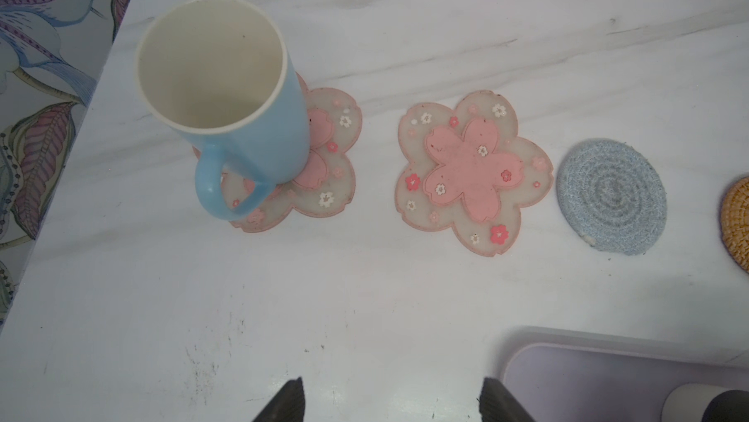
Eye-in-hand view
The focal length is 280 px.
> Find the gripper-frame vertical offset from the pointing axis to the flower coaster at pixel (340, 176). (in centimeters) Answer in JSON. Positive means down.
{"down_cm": -1.9}
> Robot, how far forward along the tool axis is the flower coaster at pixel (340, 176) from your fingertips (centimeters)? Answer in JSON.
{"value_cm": 19.1}
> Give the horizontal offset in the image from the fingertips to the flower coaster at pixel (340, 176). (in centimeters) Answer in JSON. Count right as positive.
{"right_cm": -5.0}
